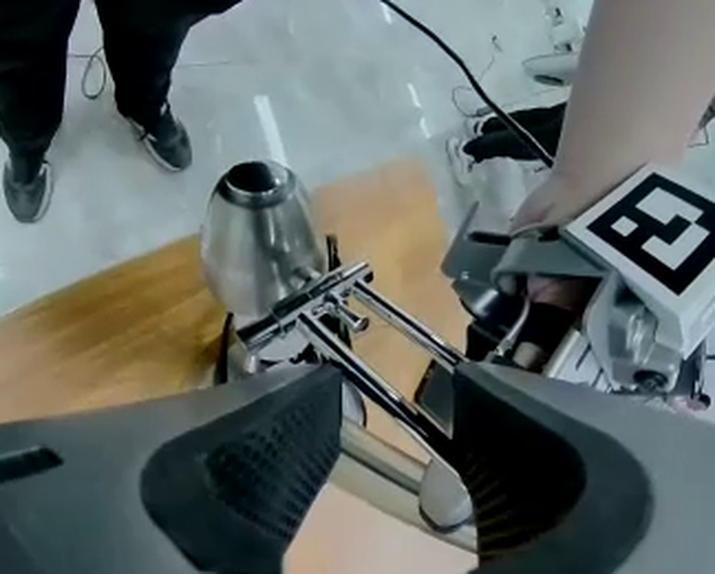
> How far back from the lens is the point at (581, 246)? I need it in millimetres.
126 millimetres
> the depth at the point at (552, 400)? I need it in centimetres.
7.9 centimetres
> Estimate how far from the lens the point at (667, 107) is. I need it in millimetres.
115 millimetres
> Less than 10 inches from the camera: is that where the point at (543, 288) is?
yes
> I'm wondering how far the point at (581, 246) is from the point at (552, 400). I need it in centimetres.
8.1 centimetres
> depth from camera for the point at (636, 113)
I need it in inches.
4.9 inches
